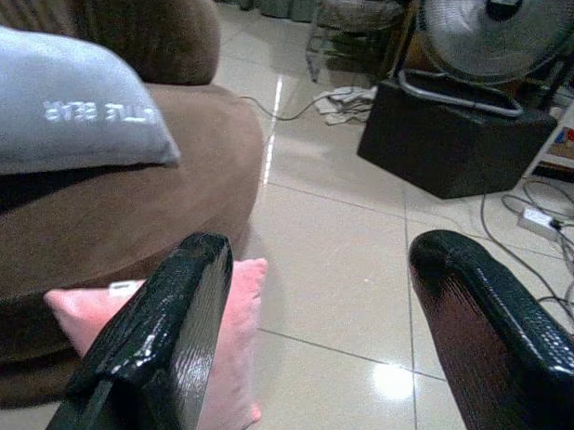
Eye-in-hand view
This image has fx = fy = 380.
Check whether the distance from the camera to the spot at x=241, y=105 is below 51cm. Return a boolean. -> False
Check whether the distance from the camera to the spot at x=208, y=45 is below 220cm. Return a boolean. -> True
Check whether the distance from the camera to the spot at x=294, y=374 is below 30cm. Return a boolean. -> False
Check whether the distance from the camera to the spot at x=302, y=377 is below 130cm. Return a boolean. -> True
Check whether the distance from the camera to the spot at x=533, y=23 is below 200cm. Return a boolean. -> True
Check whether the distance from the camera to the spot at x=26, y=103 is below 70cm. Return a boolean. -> True
